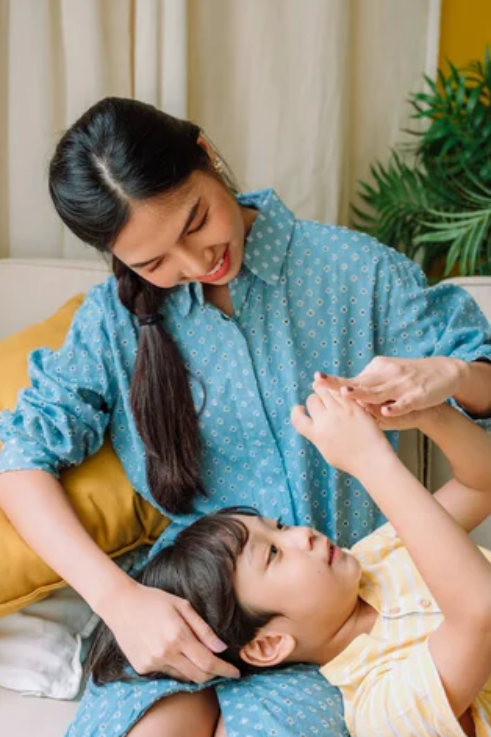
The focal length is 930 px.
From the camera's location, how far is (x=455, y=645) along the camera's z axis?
42.4 inches

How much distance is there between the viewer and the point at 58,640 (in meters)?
1.44

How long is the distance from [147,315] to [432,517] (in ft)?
1.96

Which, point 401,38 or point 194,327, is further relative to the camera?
point 401,38

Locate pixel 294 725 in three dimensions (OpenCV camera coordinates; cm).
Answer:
(6, 44, 116)

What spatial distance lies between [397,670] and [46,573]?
0.54 metres

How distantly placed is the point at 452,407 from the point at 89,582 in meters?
0.57

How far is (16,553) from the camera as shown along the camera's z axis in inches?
54.1

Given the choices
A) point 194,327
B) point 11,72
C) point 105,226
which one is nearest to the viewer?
point 105,226

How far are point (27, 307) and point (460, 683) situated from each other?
4.04ft

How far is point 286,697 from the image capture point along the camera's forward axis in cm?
121

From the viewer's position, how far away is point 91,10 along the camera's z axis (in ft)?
6.52

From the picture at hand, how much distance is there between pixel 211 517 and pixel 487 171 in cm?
112

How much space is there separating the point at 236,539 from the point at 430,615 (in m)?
0.28

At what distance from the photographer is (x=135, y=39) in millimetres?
2050

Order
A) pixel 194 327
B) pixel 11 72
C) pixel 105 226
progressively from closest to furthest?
pixel 105 226 → pixel 194 327 → pixel 11 72

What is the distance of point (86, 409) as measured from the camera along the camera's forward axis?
149cm

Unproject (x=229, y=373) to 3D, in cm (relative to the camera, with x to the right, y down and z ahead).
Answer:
(-3, 1, 149)

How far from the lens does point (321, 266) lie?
151 centimetres

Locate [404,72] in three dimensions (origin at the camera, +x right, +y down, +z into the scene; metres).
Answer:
(0.39, -0.72, 2.24)

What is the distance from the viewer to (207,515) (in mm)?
1434

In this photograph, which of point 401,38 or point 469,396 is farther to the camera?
point 401,38

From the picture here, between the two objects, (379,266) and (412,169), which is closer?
(379,266)
